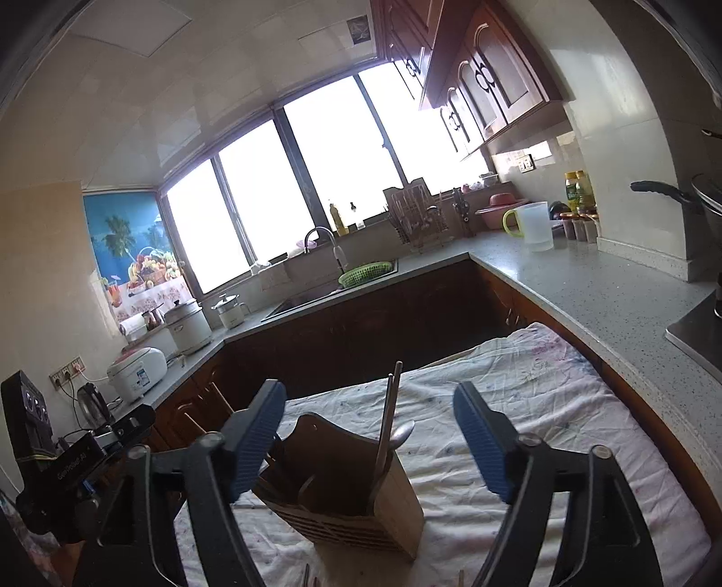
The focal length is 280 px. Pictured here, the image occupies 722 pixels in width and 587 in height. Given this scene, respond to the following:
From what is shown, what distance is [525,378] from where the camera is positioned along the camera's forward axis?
0.382 metres

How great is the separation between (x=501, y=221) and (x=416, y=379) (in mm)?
1184

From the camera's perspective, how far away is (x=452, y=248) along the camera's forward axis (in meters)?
1.375

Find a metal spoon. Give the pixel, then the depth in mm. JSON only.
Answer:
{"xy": [402, 435], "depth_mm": 198}

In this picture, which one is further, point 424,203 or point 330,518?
point 424,203

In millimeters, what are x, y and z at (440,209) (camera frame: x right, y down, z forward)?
(432, -580, 1506)

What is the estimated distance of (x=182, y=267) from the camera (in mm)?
1876

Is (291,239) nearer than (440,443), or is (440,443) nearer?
(440,443)

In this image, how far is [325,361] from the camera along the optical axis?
4.732ft

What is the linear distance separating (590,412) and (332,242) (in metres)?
1.547

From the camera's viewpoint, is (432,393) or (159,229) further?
(159,229)

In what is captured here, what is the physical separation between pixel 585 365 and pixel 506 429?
15.88 inches

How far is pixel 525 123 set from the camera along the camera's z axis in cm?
71.1

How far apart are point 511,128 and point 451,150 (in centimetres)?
92.7

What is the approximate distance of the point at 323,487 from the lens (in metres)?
0.207

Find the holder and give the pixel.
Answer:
(361,501)

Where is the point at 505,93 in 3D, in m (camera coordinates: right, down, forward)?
(0.458, -0.709, 0.618)

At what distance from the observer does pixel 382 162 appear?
169.8cm

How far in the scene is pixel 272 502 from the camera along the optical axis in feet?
0.690
